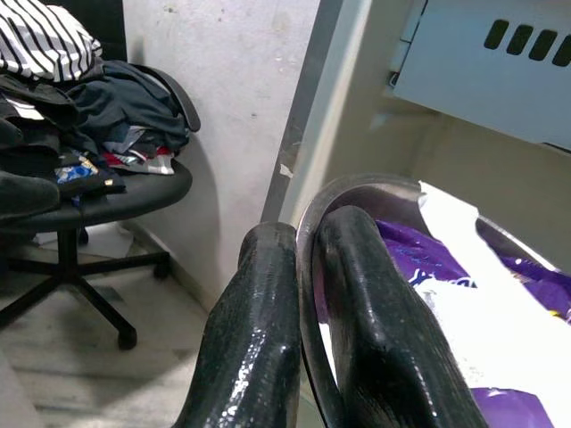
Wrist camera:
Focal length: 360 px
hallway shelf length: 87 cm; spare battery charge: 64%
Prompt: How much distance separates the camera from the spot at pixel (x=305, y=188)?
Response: 0.317 meters.

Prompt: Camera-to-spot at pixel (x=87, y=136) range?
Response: 0.815 meters.

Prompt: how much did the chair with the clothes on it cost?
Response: i can't tell its price from a photo.

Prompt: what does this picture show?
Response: a black gripper pinching a metal rim near some purple and white packaging, with a clothes-covered swivel chair in the background.

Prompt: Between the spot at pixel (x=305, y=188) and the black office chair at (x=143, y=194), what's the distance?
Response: 0.644 meters.

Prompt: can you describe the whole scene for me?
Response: two black, shiny gripper fingers are holding the metal rim of something with purple and white packaging in it, next to a pale cabinet-like structure. on the left, a black swivel chair piled with clothes stands by a plain light wall. the floor is light and looks a bit worn.

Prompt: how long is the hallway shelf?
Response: the hallway shelf is 87 cm long.

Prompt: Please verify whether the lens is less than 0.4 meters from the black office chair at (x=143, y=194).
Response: Nope.

